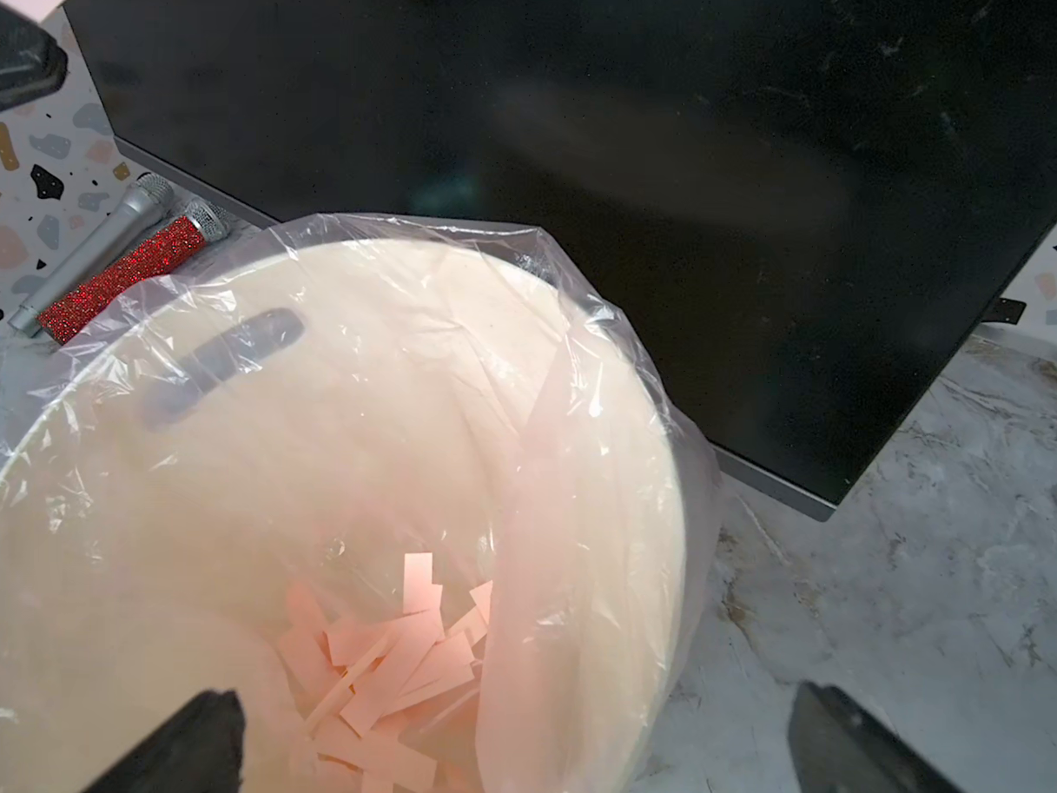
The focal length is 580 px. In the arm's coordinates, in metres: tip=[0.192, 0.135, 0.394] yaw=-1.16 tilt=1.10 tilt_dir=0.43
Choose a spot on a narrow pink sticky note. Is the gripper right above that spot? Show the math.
Narrow pink sticky note: at (415, 632)
Spot straight below the gripper: (538, 776)
Gap right in the image ~ -0.084 m
Gap up in the image ~ 0.089 m
Image right, in the arm's axes = (cos(yaw), sin(yaw)) = (cos(-1.16), sin(-1.16)) = (0.399, -0.917)
Image up, in the arm's axes = (-sin(yaw), cos(yaw)) = (0.917, 0.399)
Move = gap right * image right + gap up * image up = -0.084 * (0.399, -0.917) + 0.089 * (0.917, 0.399) = (0.048, 0.113) m
Goal = tip + move = (0.192, 0.135) + (0.048, 0.113) = (0.240, 0.248) m
Distance to move = sqrt(0.048**2 + 0.113**2) = 0.123 m
Lined up (within 0.02 m)? 0.123 >= 0.02, so no
